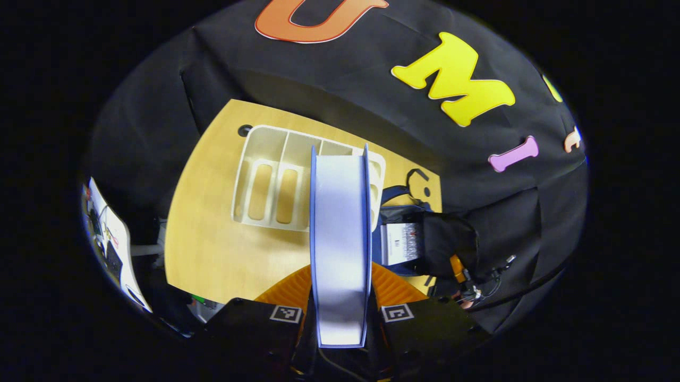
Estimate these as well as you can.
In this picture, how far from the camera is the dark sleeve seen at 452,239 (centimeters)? The camera is 43.2 centimeters from the dark sleeve seen at 452,239.
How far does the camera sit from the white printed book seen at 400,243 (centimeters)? About 55.1 centimeters.
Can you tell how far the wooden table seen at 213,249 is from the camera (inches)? The wooden table seen at 213,249 sits about 13.4 inches away.
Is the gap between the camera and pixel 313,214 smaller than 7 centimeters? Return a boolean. False
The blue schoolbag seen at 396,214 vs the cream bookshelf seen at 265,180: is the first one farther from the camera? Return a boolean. True
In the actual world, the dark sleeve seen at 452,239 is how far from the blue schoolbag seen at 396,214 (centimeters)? ~22.3 centimeters
